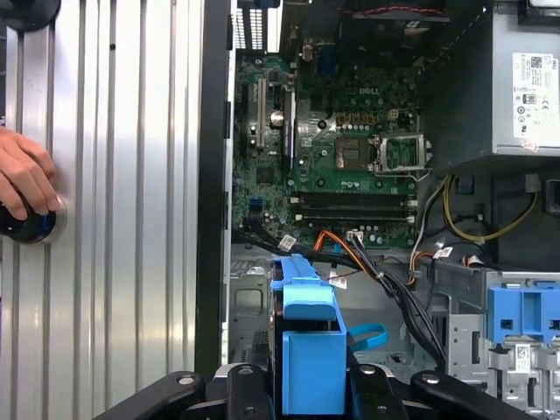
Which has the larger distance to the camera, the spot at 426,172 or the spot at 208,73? spot at 426,172
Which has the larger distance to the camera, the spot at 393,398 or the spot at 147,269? spot at 147,269
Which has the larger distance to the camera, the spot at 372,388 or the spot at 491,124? spot at 491,124
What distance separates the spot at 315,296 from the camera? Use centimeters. 12.0
